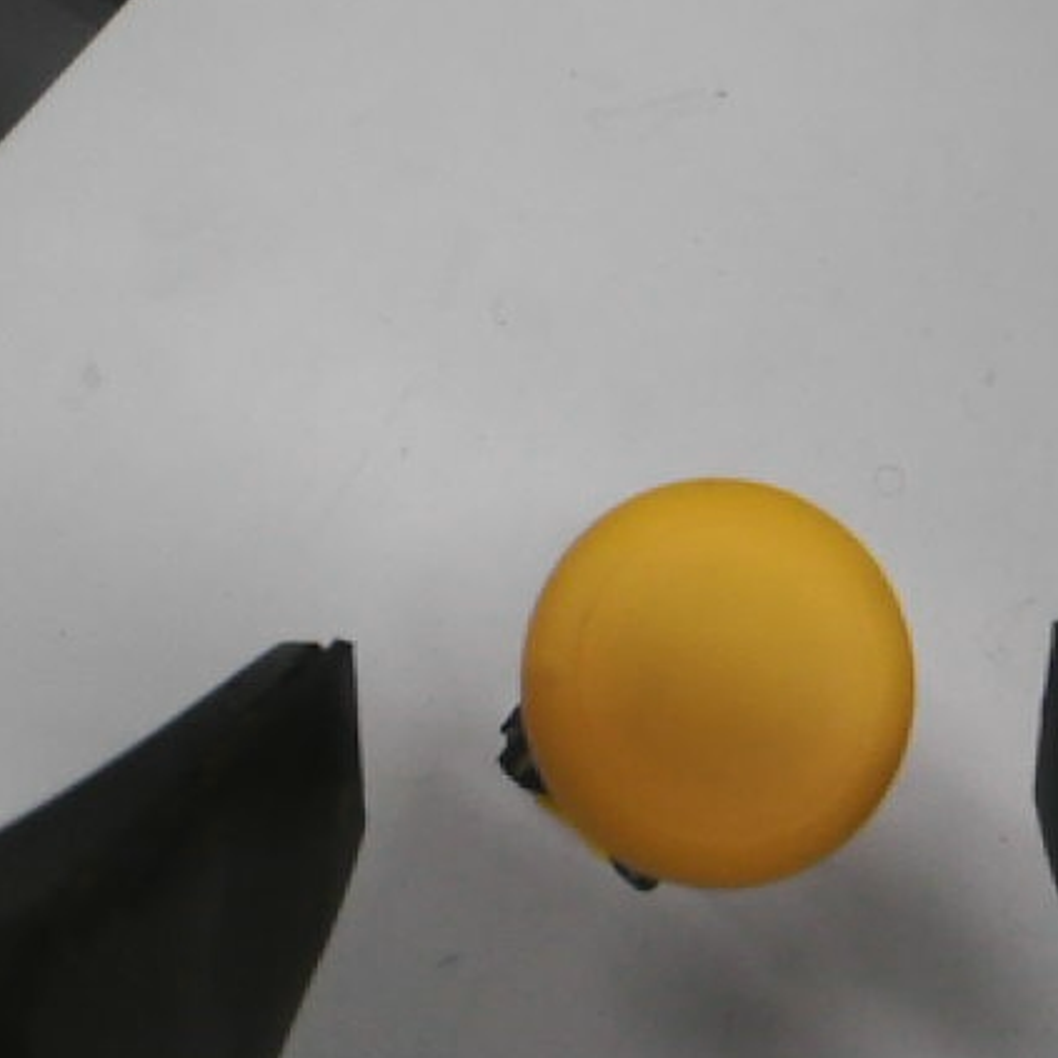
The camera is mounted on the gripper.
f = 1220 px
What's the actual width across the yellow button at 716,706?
3.8 cm
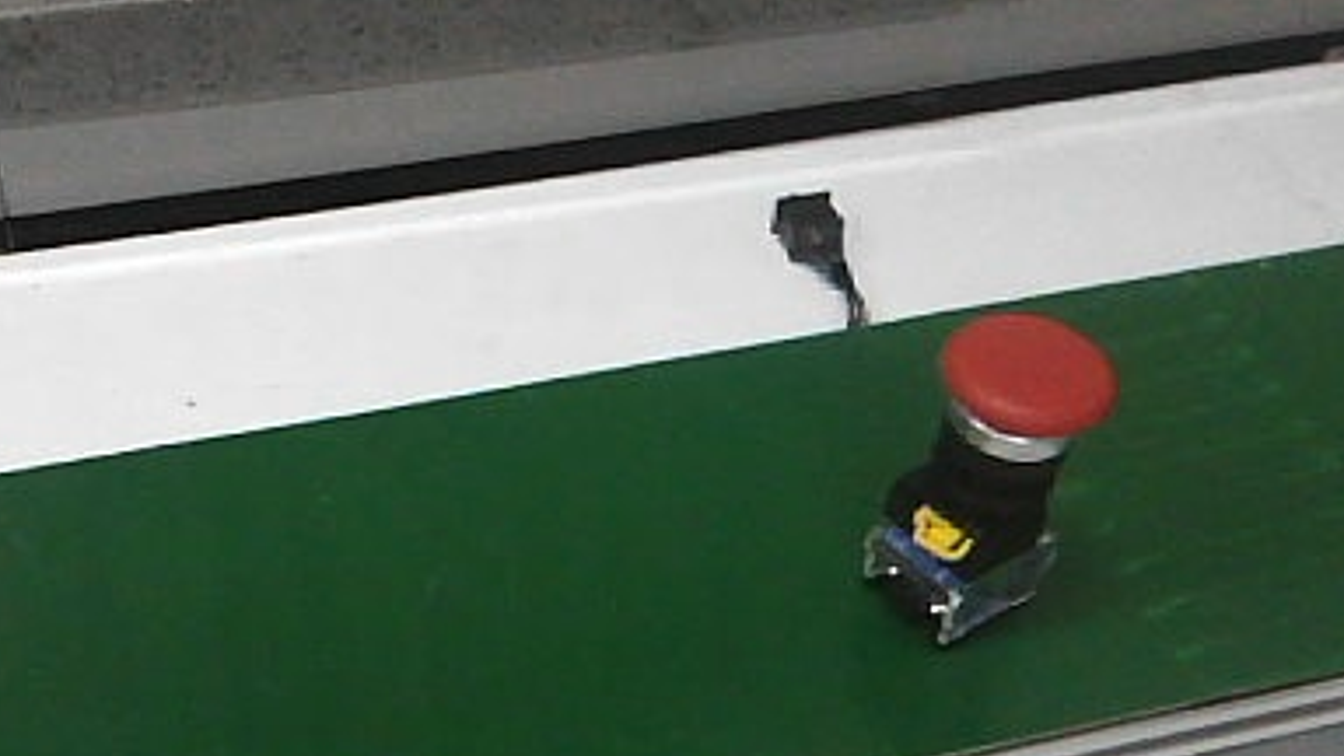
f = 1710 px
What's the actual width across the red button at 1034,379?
3.6 cm
